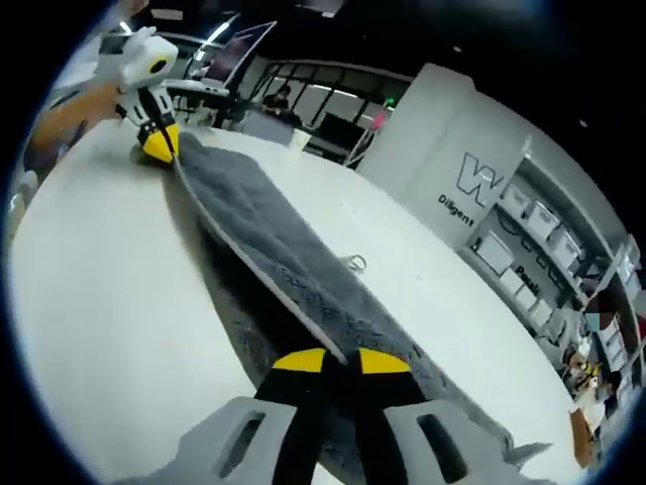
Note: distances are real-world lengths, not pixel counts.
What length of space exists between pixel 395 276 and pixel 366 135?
8.389 feet

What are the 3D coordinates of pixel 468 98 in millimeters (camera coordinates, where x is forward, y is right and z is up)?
(1725, 1670, 1870)

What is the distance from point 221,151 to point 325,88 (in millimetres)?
4197

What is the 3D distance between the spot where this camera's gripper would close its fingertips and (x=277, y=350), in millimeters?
51

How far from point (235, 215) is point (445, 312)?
34.1cm

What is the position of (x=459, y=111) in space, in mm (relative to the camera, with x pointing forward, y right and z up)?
(1846, 1535, 1683)

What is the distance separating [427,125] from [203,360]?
2.825m

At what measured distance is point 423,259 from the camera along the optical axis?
0.470m

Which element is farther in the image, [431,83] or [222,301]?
[431,83]

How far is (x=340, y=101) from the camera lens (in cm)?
320.7

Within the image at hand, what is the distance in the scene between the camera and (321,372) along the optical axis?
0.081 meters

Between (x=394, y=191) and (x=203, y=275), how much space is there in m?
2.610

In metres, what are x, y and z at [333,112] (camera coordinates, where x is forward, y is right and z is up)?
(3.329, 0.015, 2.518)

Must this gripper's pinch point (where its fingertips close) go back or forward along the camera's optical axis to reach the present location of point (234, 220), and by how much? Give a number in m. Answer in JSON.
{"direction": "forward", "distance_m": 0.072}

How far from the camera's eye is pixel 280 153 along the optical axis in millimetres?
616

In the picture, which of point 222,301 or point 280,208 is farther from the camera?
point 280,208

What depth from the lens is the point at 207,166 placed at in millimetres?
261

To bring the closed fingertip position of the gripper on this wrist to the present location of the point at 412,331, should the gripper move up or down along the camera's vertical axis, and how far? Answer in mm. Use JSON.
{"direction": "down", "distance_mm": 41}

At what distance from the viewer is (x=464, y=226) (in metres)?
2.130

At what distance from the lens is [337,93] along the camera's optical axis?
3198 millimetres

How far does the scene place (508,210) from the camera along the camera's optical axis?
1389 millimetres

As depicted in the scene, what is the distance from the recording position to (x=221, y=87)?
1.249ft

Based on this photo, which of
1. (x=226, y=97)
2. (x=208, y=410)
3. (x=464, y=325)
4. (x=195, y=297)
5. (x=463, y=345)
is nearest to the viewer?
(x=208, y=410)

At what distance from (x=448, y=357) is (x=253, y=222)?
0.936 feet

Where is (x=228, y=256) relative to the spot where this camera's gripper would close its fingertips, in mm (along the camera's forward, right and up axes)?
(49, -105, 51)

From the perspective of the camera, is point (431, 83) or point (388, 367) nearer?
point (388, 367)

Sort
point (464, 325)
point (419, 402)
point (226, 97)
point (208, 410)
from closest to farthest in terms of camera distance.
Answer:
point (419, 402) → point (208, 410) → point (464, 325) → point (226, 97)
